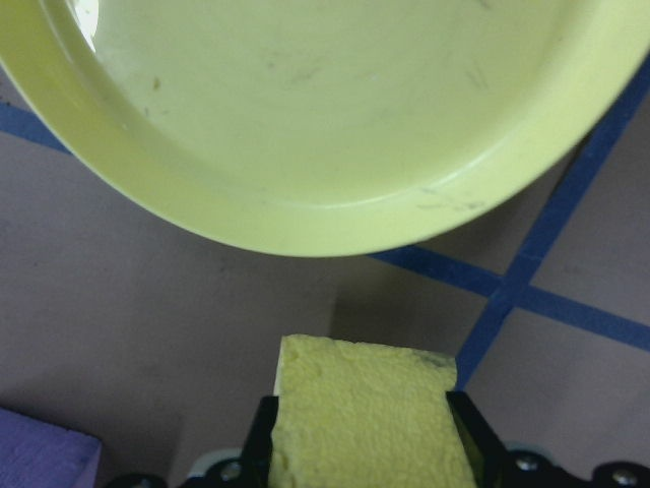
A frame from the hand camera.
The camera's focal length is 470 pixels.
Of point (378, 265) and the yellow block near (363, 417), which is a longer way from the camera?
point (378, 265)
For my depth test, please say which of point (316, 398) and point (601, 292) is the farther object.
point (601, 292)
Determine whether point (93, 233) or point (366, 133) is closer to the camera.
point (366, 133)
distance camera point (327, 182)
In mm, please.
154
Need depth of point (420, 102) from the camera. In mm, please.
143
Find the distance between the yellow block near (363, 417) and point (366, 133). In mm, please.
84
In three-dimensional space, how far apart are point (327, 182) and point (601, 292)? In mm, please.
108
